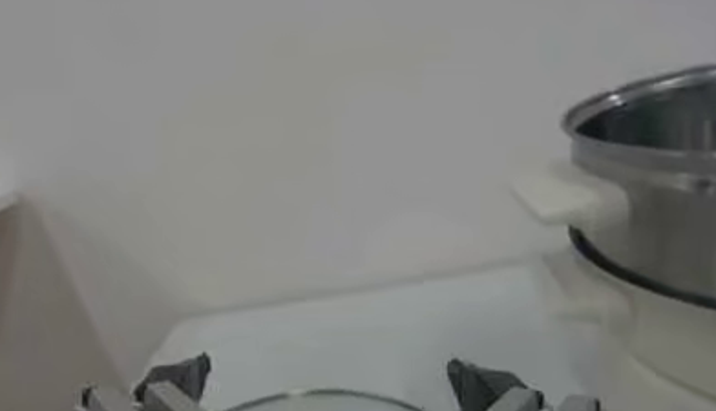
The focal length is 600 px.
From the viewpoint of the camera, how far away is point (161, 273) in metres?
0.763

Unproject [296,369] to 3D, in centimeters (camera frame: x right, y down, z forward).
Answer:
(-6.3, 16.5, 59.8)

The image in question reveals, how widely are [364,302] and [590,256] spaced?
14.98 inches

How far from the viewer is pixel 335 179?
2.375 feet

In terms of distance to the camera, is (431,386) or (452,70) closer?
(431,386)

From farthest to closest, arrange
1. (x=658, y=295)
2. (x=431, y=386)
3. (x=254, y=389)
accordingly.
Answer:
(x=254, y=389) > (x=431, y=386) > (x=658, y=295)

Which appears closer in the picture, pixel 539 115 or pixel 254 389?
pixel 254 389

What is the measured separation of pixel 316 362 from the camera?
0.602m

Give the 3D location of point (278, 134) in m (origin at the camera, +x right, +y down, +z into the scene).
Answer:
(-0.096, -0.084, 0.710)

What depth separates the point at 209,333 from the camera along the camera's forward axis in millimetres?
704

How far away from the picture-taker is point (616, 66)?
2.250 feet

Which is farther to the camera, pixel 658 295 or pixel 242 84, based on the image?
pixel 242 84

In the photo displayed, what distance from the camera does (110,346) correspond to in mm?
795

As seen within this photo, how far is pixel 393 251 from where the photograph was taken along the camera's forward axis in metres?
0.745

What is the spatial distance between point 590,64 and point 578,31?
0.127 feet

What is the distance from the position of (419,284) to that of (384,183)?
0.128m

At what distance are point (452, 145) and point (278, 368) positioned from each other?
1.047 ft

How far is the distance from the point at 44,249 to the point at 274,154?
0.337 m

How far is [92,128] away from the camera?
714mm

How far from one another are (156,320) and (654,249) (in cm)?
64.2

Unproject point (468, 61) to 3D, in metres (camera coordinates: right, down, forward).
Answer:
(0.121, -0.160, 0.685)

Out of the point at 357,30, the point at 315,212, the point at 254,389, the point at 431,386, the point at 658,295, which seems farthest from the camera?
the point at 315,212

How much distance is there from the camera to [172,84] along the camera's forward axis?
69.8 centimetres
